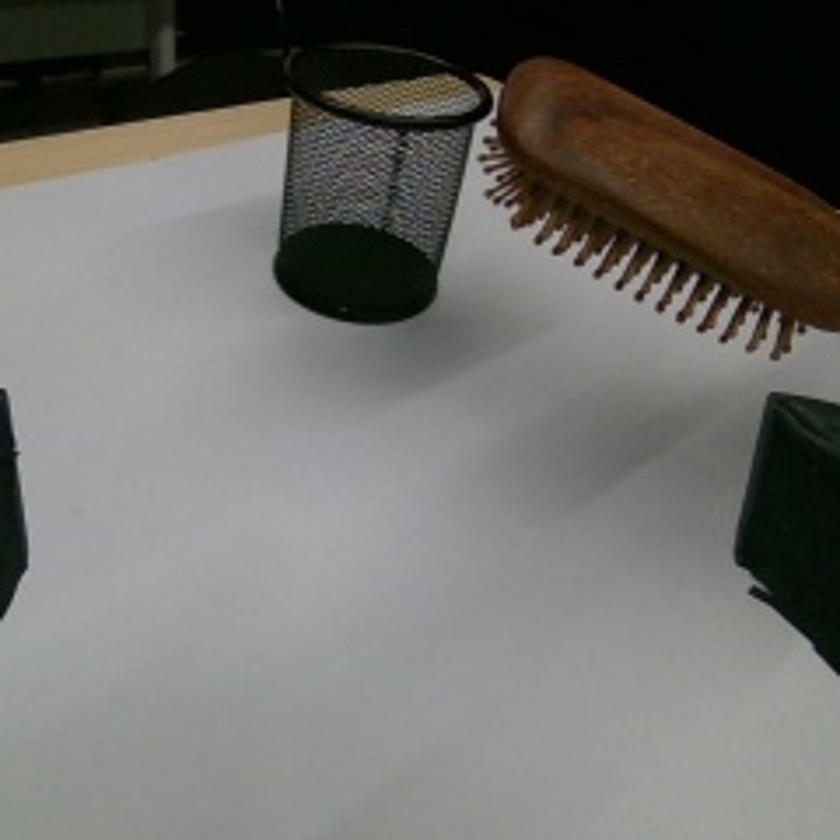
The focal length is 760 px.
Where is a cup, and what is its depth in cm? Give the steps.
Pixel: (351, 239)
Opposite edges: (286, 179), (460, 188)
Span in the image = √((460 − 286)² + (188 − 179)²) = 174 px
Actual span ≈ 7.6 cm
Distance = focal length × actual span / span in the image = 760 × 7.6 / 174 = 33.2 cm
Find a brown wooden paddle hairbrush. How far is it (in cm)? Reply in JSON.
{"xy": [663, 208], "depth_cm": 21.9}
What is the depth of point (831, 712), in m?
0.235
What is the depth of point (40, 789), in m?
0.191
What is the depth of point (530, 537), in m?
0.274
